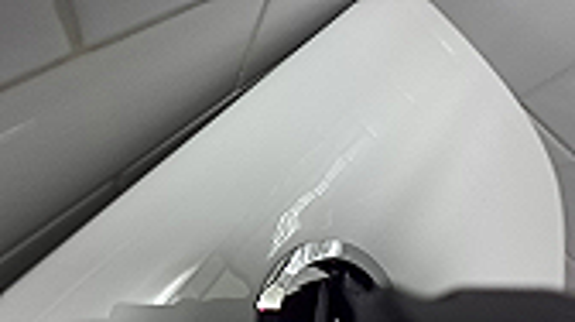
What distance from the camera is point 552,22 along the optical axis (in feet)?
0.746

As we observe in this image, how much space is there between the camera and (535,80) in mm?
256

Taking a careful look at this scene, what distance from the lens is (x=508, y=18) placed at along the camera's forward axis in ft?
0.797

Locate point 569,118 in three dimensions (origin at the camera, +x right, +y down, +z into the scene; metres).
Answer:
(0.244, -0.044, 0.259)

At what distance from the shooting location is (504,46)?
0.254 meters

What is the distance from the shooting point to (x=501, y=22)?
24.6 cm

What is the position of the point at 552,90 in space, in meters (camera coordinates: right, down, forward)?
(0.225, -0.066, 0.254)

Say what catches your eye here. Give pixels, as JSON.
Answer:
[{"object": "small round chrome flush button", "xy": [316, 272]}]

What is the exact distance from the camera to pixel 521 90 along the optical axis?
0.886ft

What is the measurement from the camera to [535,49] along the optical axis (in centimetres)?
24.3

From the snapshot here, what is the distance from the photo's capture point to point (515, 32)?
0.245 metres
